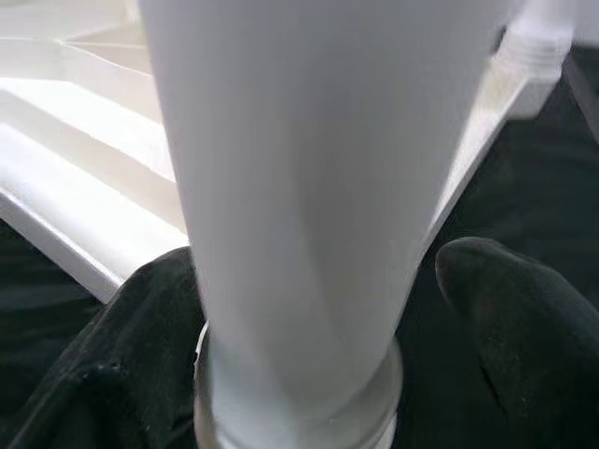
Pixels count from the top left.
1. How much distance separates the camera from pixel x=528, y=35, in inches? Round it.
9 in
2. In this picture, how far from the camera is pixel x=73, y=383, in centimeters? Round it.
5 cm
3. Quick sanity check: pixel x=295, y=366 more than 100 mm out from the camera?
No
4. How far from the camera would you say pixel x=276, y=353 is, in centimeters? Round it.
6 cm
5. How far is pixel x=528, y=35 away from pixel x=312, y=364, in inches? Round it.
11 in
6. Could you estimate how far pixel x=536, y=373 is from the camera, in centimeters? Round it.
6 cm
